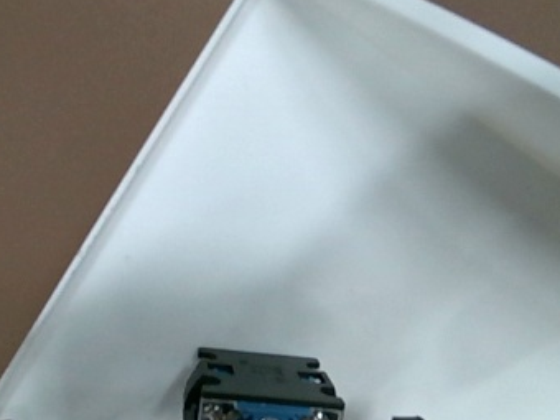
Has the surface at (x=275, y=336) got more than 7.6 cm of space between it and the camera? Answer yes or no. yes
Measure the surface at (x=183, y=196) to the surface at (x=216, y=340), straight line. about 4.1 cm
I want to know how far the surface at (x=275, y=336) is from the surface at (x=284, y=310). about 0.8 cm
